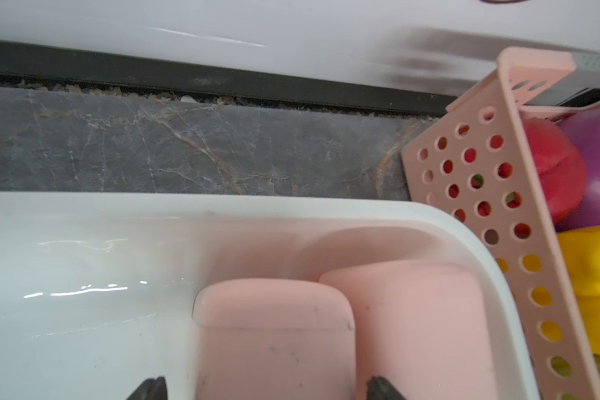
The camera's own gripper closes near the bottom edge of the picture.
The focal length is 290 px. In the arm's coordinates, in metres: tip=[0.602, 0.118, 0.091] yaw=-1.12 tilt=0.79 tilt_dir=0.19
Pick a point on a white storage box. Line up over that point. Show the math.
White storage box: at (36, 201)
Spot straight below the gripper: (267, 392)
Error right in the picture ≈ -0.074 m
Error up in the picture ≈ 0.052 m
Picture right, in the arm's axes = (cos(yaw), sin(yaw)) = (cos(-1.12), sin(-1.12)) = (0.436, -0.900)
Picture up, in the arm's axes = (-sin(yaw), cos(yaw)) = (0.900, 0.436)
Move = error right · picture right + error up · picture up = -0.074 · (0.436, -0.900) + 0.052 · (0.900, 0.436) = (0.015, 0.089) m
Goal = tip + move = (0.602, 0.118) + (0.015, 0.089) = (0.617, 0.207) m
Distance to move = √(0.015² + 0.089²) = 0.090 m
Already lined up (within 0.02 m)? 0.090 ≥ 0.02, so no
